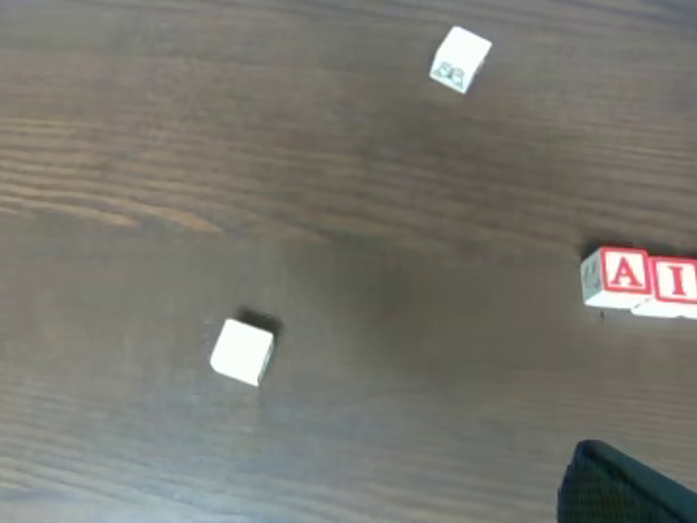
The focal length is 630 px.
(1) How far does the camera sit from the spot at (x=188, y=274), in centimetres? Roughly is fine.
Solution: 42
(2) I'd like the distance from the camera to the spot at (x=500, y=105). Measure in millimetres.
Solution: 485
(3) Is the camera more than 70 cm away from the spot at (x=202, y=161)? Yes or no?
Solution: no
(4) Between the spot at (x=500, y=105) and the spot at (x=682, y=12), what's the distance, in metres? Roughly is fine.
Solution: 0.17
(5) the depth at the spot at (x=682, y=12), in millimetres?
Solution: 525
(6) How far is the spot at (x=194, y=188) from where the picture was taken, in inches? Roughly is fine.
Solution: 17
